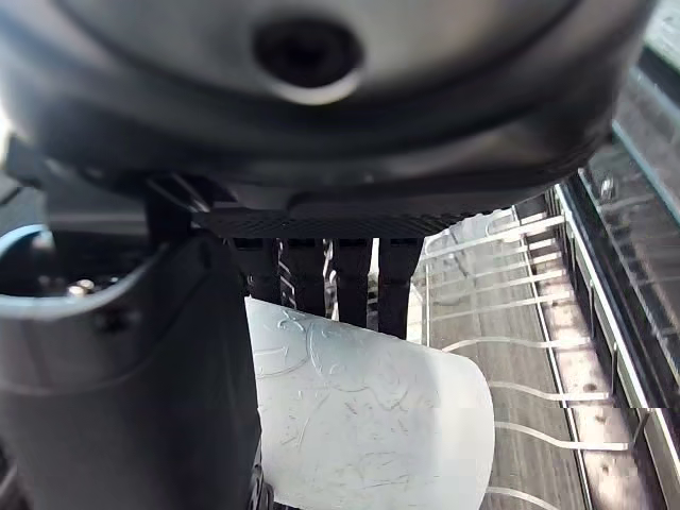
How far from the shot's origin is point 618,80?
5.0 cm

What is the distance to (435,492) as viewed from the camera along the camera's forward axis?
9.7 centimetres

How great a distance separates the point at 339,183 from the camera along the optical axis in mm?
60

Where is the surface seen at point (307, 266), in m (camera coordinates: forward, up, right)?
(0.120, 0.000, -0.012)

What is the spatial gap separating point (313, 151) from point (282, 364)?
0.070 meters

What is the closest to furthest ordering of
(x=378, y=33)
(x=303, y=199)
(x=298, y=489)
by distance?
(x=378, y=33), (x=303, y=199), (x=298, y=489)

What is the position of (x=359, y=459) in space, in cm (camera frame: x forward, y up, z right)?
(9.6, -5.8, 0.6)

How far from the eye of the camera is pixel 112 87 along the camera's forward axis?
4.4 centimetres

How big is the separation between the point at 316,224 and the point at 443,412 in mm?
77

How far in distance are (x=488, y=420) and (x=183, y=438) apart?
0.311ft

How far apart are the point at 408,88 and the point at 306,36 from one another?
16mm

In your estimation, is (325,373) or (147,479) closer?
(147,479)

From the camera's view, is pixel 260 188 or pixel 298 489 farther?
pixel 298 489

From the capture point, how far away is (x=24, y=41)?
0.039 meters

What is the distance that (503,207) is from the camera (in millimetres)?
69

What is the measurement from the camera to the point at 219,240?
2.49 inches

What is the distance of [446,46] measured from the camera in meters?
0.043
